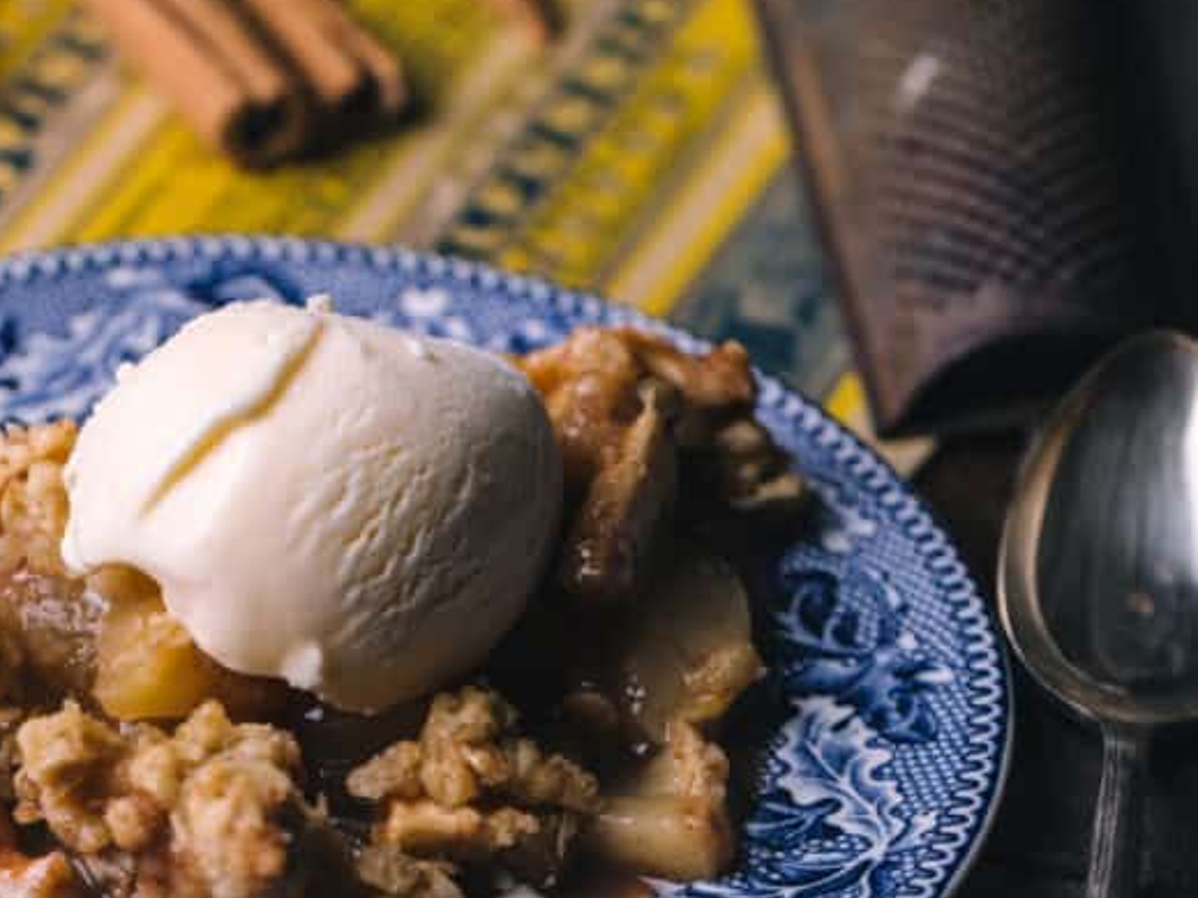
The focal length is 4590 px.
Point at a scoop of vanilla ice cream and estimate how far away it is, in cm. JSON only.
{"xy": [319, 495], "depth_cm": 57.8}
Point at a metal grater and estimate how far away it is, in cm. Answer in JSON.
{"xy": [952, 93], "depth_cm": 71.2}
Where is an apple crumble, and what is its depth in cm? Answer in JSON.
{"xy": [273, 744], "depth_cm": 56.7}
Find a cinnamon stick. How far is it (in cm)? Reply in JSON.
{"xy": [137, 8], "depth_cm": 75.8}
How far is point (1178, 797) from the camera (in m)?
0.61
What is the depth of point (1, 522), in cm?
59.9
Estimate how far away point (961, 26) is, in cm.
72.0
